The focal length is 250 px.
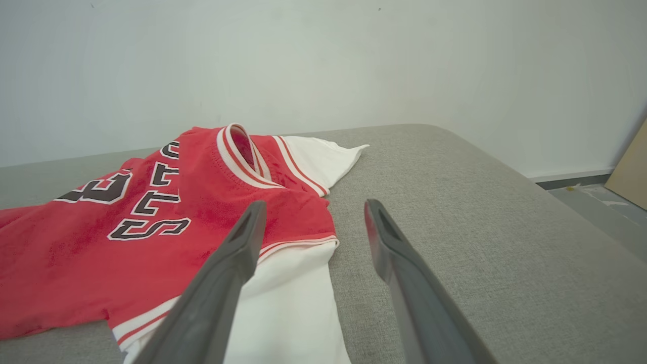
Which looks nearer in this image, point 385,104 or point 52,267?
point 52,267

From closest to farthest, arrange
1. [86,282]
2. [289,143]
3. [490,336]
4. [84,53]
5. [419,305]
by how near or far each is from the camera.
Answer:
[419,305]
[490,336]
[86,282]
[289,143]
[84,53]

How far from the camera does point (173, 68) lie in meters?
0.535

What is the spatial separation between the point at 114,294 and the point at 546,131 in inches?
41.14

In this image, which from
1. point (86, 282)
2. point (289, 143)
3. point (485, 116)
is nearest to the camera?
point (86, 282)

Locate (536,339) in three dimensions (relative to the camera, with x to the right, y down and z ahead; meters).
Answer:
(0.143, 0.093, 0.160)

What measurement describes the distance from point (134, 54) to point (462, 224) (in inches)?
27.26

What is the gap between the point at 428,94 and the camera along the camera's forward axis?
0.632 meters

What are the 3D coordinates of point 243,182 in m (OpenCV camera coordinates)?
(-0.071, -0.017, 0.218)

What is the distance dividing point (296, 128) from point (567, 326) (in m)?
0.593

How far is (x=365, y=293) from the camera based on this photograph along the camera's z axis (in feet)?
0.616

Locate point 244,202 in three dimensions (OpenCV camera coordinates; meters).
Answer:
(-0.068, 0.001, 0.209)

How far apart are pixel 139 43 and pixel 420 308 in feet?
2.302

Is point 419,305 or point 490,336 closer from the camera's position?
point 419,305

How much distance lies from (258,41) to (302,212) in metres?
0.488

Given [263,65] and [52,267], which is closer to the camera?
[52,267]

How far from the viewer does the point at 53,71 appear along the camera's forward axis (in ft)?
1.647

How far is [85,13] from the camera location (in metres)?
0.461

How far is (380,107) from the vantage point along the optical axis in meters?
0.635

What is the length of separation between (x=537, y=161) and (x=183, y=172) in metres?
1.008

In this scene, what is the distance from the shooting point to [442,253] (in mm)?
215

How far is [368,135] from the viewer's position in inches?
17.59

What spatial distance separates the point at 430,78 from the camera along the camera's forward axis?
61.3 centimetres
